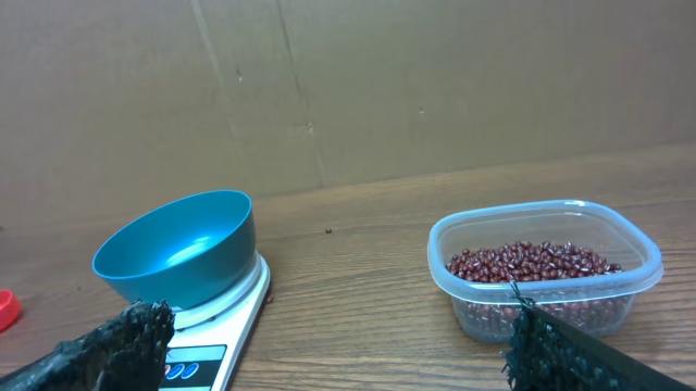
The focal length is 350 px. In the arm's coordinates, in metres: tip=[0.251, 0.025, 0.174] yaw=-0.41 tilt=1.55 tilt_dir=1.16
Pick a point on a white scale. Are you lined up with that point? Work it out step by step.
White scale: at (207, 353)
Spot straight below the gripper: below the image
Gap right in the image ≈ -0.164 m
Gap up in the image ≈ 0.153 m
Image right, in the arm's axes = (cos(yaw), sin(yaw)) = (cos(-0.41), sin(-0.41)) = (0.917, -0.399)
Image up, in the arm's axes = (-sin(yaw), cos(yaw)) = (0.399, 0.917)
Move = gap right * image right + gap up * image up = -0.164 * (0.917, -0.399) + 0.153 * (0.399, 0.917) = (-0.089, 0.206) m
Goal = tip + move = (0.251, 0.025) + (-0.089, 0.206) = (0.162, 0.231) m
Length of the move = sqrt((-0.089)^2 + 0.206^2) = 0.224 m
Lined up (within 0.02 m)? 0.224 >= 0.02, so no
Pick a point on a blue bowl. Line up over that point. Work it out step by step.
Blue bowl: at (177, 249)
Spot straight below the gripper: below the image
Gap right in the image ≈ -0.247 m
Gap up in the image ≈ 0.300 m
Image right, in the arm's axes = (cos(yaw), sin(yaw)) = (cos(-0.41), sin(-0.41)) = (0.917, -0.399)
Image up, in the arm's axes = (-sin(yaw), cos(yaw)) = (0.399, 0.917)
Move = gap right * image right + gap up * image up = -0.247 * (0.917, -0.399) + 0.300 * (0.399, 0.917) = (-0.107, 0.374) m
Goal = tip + move = (0.251, 0.025) + (-0.107, 0.374) = (0.144, 0.399) m
Length of the move = sqrt((-0.107)^2 + 0.374^2) = 0.389 m
Lined up before moving (within 0.02 m)? 0.389 >= 0.02, so no
